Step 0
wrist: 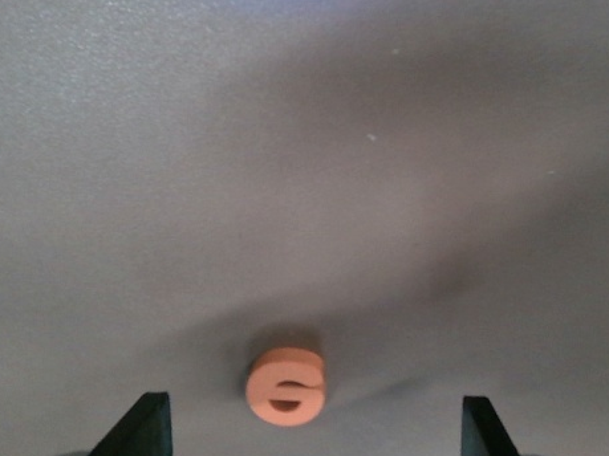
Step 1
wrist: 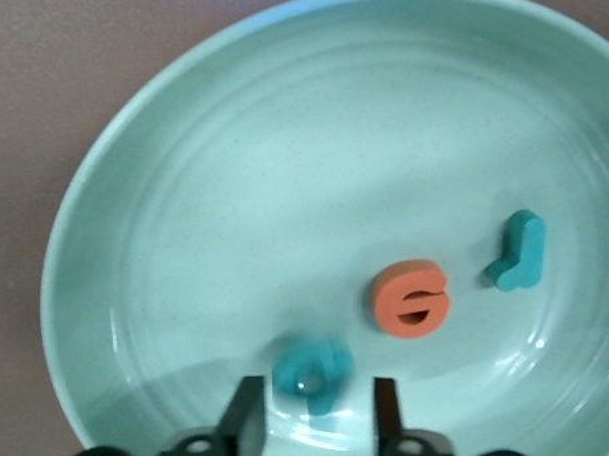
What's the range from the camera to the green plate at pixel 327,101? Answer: 14.5 cm.
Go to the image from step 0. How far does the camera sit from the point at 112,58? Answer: 14.5 cm.
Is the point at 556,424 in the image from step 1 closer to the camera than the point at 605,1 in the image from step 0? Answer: No.
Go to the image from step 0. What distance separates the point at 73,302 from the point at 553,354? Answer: 15.7 cm.
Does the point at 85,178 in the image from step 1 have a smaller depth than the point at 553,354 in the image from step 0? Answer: Yes.
